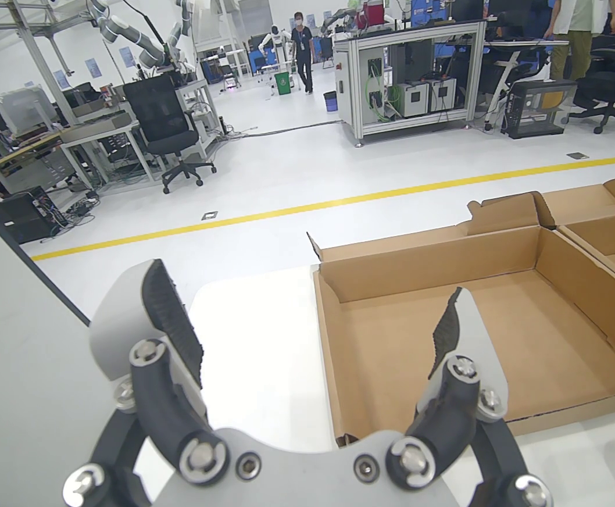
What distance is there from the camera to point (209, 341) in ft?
1.309

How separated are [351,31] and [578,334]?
3439mm

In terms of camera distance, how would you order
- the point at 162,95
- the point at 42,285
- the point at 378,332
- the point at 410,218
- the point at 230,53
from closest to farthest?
the point at 378,332
the point at 42,285
the point at 410,218
the point at 162,95
the point at 230,53

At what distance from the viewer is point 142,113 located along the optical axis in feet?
9.312

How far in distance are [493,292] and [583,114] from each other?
380.4 centimetres

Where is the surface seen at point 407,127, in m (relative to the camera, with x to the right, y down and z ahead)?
(1.133, -1.429, 3.223)

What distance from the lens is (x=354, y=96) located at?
281.4 cm

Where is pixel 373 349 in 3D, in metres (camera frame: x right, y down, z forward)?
(0.081, 0.117, 0.331)

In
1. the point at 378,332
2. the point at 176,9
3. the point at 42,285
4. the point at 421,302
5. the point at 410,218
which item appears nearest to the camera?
the point at 378,332

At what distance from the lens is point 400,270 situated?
0.392 m

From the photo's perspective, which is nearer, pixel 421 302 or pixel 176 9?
pixel 421 302

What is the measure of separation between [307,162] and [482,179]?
162.8 cm

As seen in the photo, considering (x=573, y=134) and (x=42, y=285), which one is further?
(x=573, y=134)

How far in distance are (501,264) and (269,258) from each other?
1495mm

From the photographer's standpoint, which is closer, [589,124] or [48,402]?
[48,402]

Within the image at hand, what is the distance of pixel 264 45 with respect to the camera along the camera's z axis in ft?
20.134

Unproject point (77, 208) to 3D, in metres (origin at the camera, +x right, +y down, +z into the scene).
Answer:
(-2.668, -0.528, 3.126)

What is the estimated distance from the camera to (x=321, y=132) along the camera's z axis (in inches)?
144.34

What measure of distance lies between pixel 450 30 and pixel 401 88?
60.0 cm

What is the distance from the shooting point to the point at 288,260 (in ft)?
5.732

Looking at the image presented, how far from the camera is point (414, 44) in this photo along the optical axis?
304.1cm

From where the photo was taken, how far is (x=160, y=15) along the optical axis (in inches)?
157.24

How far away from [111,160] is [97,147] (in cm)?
35.0
